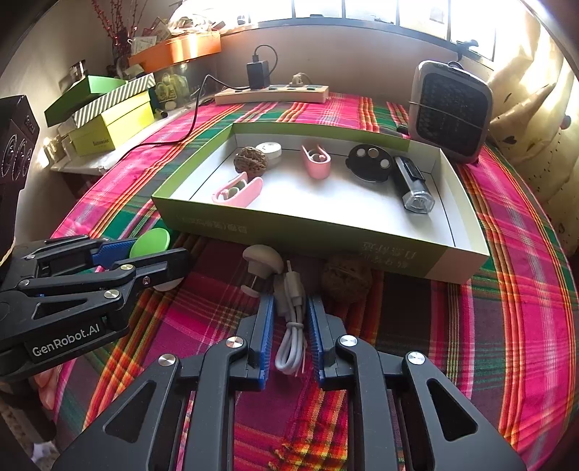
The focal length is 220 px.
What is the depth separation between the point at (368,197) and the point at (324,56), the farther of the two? 9.7 in.
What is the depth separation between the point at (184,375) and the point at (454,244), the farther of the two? 3.2 in.
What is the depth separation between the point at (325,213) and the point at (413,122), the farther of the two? 2.4 in.
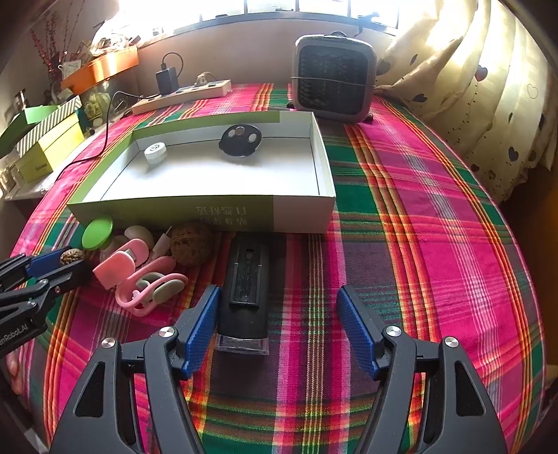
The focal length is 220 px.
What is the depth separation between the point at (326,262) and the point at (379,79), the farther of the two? 10.0 in.
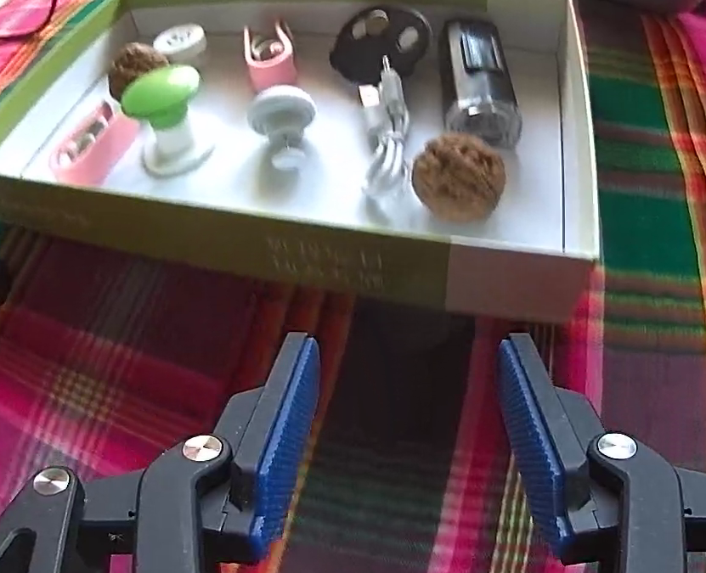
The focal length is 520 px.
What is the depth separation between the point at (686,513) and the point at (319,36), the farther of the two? 6.7 in.
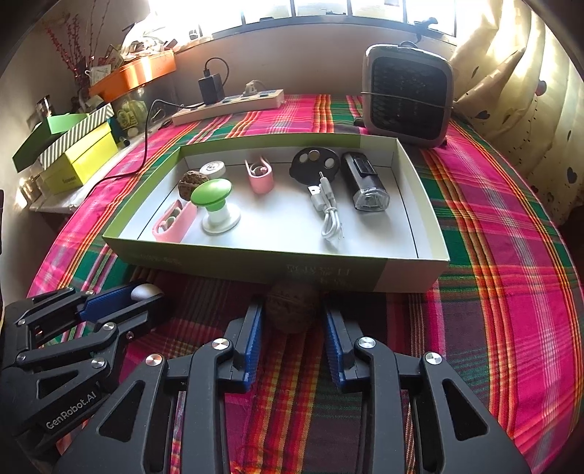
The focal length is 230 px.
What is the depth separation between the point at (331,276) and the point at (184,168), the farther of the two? 4.8 in.
